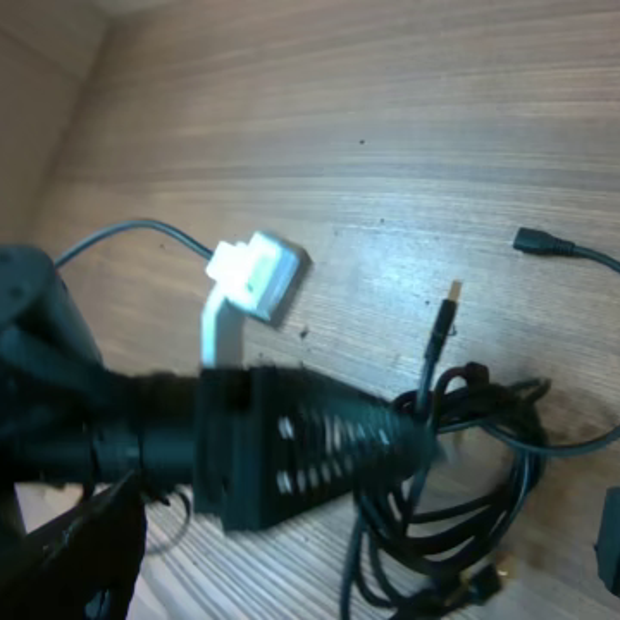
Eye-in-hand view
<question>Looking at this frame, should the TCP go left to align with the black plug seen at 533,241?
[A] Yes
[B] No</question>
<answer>[B] No</answer>
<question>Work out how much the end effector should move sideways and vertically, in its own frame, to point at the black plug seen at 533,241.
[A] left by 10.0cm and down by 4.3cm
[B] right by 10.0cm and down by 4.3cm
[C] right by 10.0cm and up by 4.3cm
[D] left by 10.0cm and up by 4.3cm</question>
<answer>[B] right by 10.0cm and down by 4.3cm</answer>
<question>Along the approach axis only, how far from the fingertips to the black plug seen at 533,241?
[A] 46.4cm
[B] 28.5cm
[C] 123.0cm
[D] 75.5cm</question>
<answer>[B] 28.5cm</answer>
